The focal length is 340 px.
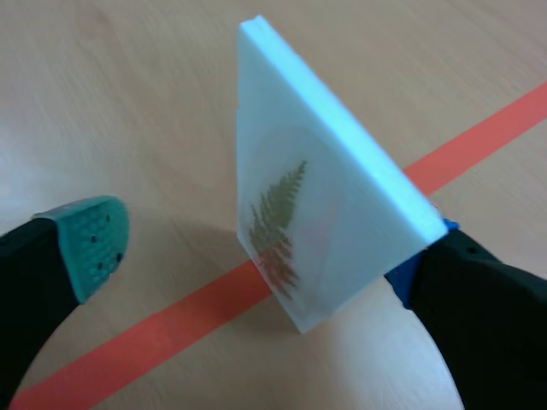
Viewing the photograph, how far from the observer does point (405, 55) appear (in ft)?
0.776

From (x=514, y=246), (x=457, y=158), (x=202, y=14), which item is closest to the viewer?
(x=514, y=246)

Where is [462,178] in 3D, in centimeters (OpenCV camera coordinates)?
(10.8, -1.5, 19.5)

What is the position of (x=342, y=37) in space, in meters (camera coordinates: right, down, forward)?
(0.046, -0.121, 0.242)

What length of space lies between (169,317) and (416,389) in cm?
11.6

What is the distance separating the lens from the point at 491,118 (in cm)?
21.5

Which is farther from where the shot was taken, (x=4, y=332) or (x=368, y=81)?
(x=368, y=81)

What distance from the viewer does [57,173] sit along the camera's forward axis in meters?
0.182

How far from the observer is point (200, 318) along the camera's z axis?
15.4 cm

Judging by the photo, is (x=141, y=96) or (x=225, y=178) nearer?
(x=225, y=178)

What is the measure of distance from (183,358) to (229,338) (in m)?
0.022

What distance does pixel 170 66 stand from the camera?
0.221m

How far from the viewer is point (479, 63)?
237 millimetres

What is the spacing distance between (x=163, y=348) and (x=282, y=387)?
0.055 m

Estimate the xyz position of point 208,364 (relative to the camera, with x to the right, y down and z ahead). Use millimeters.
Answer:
(-31, 71, 146)

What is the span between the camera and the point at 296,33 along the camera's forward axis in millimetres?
241

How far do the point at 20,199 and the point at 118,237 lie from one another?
10.5cm

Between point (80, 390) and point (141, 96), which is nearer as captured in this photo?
point (80, 390)

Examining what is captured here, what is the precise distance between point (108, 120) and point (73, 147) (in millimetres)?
26

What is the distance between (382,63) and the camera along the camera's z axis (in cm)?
23.2

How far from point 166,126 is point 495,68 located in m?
0.231

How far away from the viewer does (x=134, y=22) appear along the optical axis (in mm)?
239

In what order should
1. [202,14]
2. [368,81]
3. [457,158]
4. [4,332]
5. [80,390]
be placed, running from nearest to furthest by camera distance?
1. [4,332]
2. [80,390]
3. [457,158]
4. [368,81]
5. [202,14]
